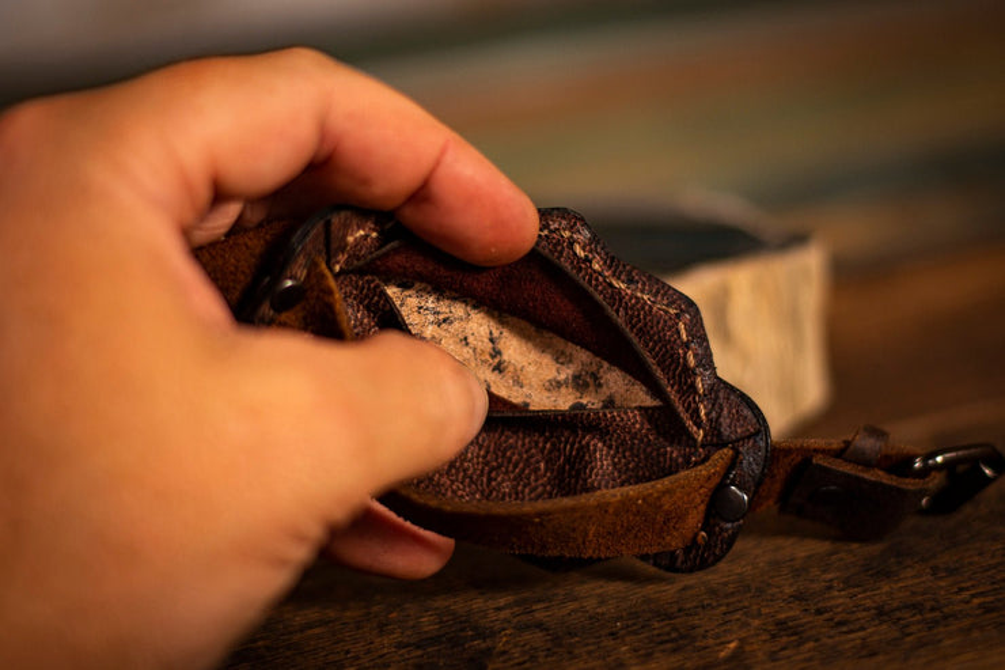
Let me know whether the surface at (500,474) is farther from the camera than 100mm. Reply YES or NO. YES.
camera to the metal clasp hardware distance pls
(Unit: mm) Roughly 222mm.
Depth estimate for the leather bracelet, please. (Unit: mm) Roughly 218mm.
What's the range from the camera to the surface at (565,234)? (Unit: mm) Roughly 206mm.
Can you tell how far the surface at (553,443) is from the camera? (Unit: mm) Roughly 209mm.
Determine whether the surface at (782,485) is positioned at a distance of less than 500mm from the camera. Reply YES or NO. YES.
